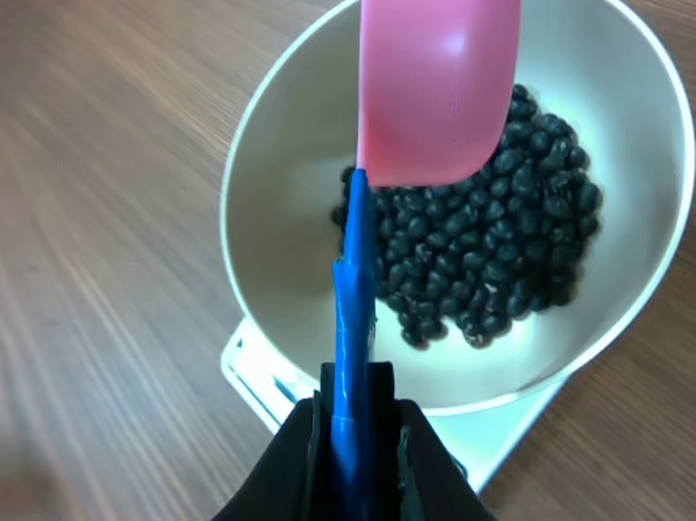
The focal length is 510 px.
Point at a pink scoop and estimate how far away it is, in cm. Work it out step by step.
Location: (439, 0)
Endpoints: (360, 69), (514, 72)
Size in pixels = √((514 - 360)² + (72 - 69)²) = 154 px
Actual size ≈ 3.6 cm
Distance from the camera = focal length × actual size / size in pixels = 510 × 3.6 / 154 = 11.9 cm
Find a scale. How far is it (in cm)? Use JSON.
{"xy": [481, 435], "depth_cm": 22.1}
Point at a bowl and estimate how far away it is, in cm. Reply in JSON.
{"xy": [596, 68], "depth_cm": 18.7}
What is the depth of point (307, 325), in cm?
20.9
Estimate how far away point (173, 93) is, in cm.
40.5
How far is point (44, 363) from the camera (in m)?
0.39
